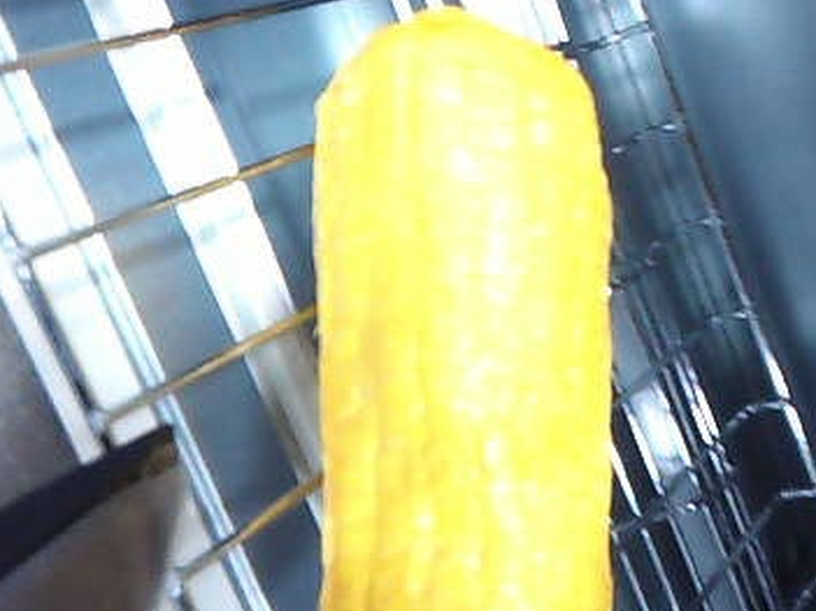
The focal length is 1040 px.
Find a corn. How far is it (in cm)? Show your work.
Pixel: (461, 419)
Edges: (321, 410), (610, 410)
Apparent size = 610 − 321 = 289 px
Real size ≈ 3.4 cm
Depth = focal length × real size / apparent size = 1040 × 3.4 / 289 = 12.2 cm
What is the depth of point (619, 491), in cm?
28.7
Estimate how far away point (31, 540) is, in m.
0.084
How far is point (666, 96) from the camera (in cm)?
31.3
